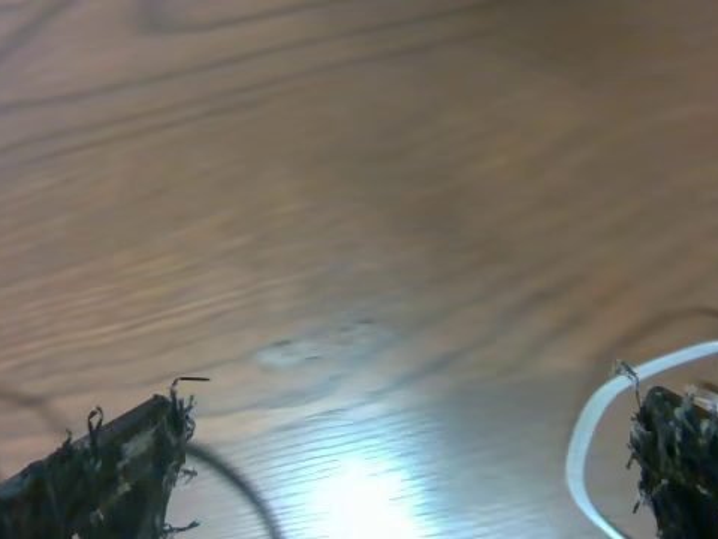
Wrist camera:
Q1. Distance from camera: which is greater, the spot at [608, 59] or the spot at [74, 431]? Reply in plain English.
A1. The spot at [74, 431] is farther.

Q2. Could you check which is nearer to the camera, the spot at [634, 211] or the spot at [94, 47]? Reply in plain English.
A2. The nearer one is the spot at [634, 211].

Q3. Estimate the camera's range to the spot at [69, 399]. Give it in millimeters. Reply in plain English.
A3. 321mm from the camera.

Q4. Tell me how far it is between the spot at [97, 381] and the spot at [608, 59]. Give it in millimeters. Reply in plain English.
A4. It's about 355mm.

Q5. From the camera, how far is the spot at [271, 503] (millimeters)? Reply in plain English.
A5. It's 300mm away.

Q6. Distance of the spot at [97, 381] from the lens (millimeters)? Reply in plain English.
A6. Roughly 316mm.

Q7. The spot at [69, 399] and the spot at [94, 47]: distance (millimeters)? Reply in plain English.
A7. Close to 218mm.

